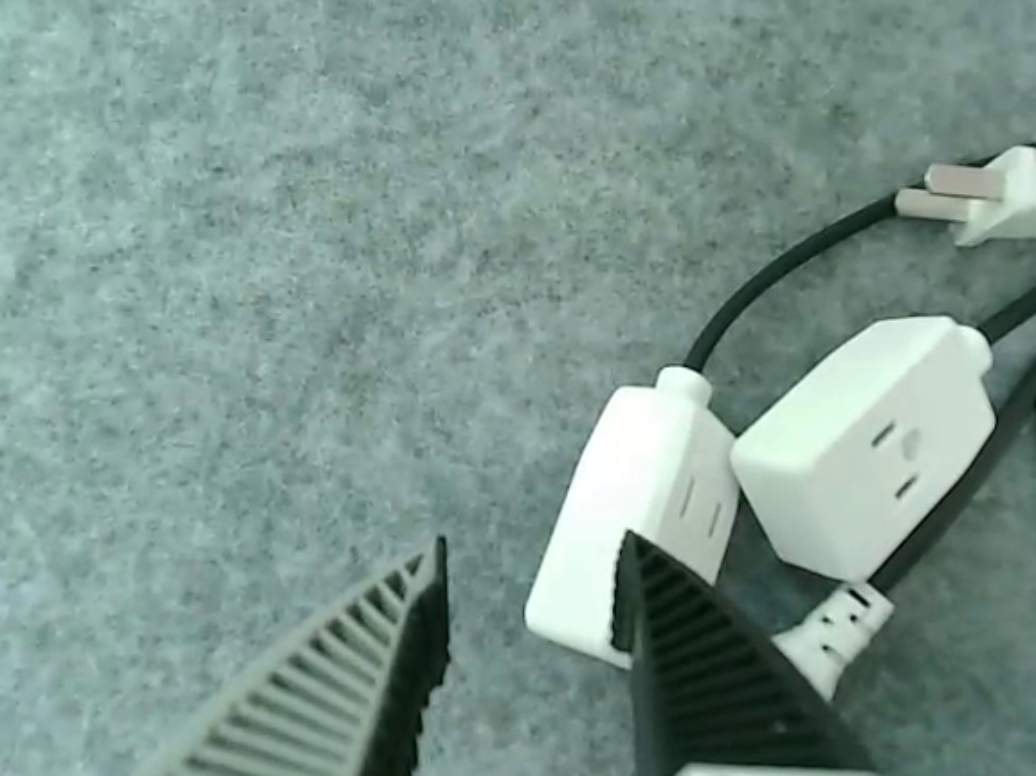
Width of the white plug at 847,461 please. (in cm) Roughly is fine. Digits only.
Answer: 3
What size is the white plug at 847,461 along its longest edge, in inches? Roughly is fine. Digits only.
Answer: 2
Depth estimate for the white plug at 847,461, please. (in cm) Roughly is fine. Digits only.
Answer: 14
